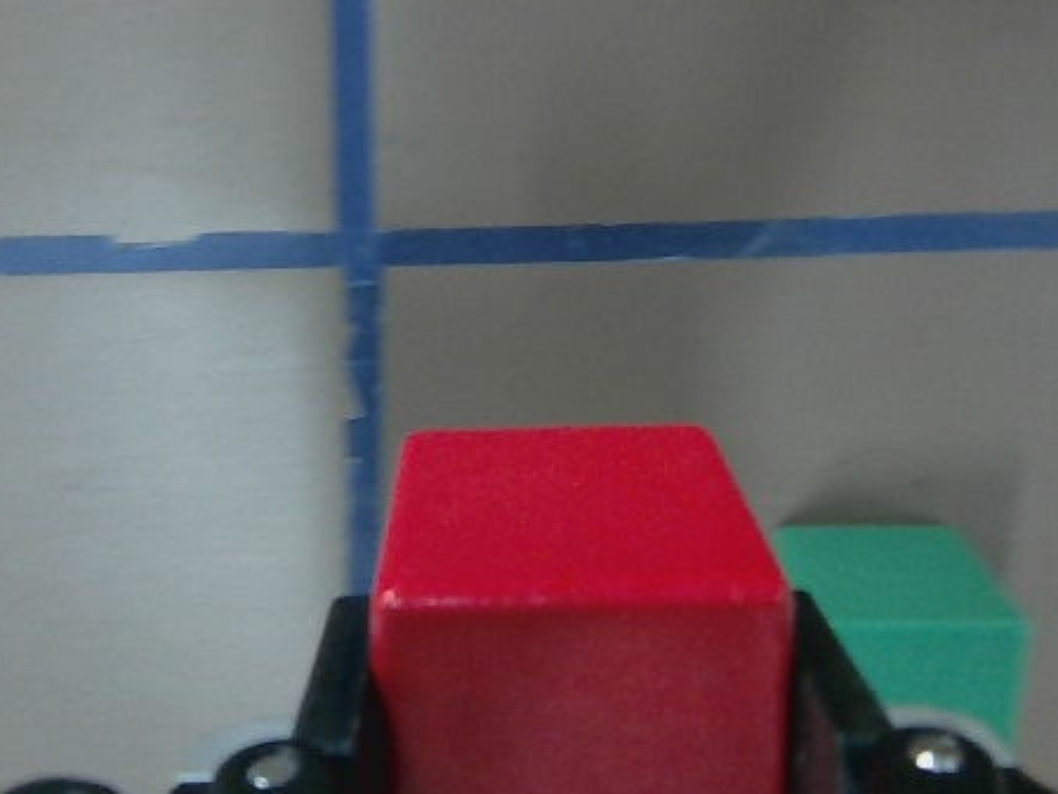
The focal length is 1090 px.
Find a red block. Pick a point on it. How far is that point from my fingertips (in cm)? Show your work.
Where the fingertips would meet: at (567, 653), depth ≈ 16.0 cm
Red block: at (583, 597), depth ≈ 13.2 cm
Forward = object depth - fingertip depth = 13.2 - 16.0 = -2.8 cm
Right of the fingertips ≈ 0.0 cm
Down from the fingertips ≈ -1.7 cm
Total distance = √(forward² + right² + down²) = √((-2.8)² + 0.0² + (-1.7)²) = 3.3 cm
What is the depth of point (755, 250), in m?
0.282
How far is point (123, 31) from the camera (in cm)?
26.9
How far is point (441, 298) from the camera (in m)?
0.285
